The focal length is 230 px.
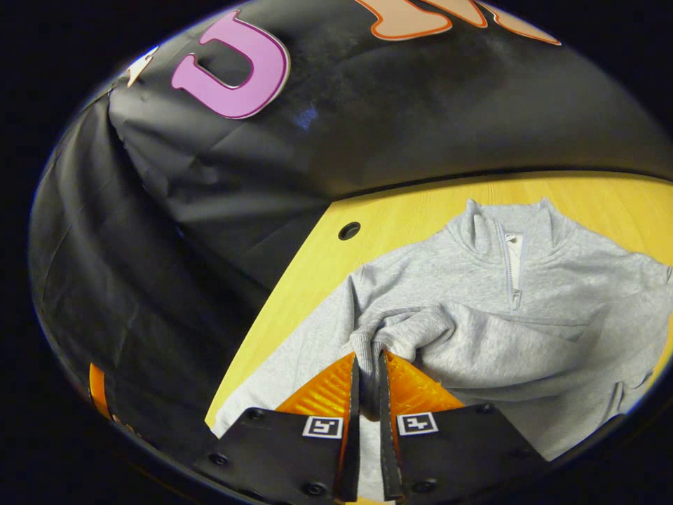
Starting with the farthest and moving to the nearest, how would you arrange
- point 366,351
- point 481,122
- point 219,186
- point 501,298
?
point 219,186 → point 481,122 → point 501,298 → point 366,351

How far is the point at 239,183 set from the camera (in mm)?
523

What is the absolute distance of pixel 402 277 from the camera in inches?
12.14

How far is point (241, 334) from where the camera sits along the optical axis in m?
0.799

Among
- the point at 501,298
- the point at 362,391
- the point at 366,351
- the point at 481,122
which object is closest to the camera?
the point at 362,391

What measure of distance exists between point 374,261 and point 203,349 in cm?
72.8

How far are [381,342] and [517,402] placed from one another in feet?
0.510

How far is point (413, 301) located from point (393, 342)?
0.148 meters

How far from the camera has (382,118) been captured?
0.308 meters

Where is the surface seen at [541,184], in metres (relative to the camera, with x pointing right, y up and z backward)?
(0.345, 0.141, -0.249)

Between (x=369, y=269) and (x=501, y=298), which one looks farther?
(x=369, y=269)

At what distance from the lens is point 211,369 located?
61.6 centimetres

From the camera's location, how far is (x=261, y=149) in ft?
1.388

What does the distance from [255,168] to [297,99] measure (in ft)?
0.749

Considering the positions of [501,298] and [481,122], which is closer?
[501,298]

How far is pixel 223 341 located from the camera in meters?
0.728

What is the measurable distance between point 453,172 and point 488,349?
35.8 cm

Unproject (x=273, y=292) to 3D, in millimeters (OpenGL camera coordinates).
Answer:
(-149, -104, -503)

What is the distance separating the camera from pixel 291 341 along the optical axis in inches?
13.35

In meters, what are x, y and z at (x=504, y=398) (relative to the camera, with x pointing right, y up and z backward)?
(0.143, -0.148, -0.116)

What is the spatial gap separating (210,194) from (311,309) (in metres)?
0.464

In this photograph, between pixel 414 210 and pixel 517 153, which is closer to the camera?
pixel 517 153

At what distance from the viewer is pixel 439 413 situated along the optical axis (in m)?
0.056
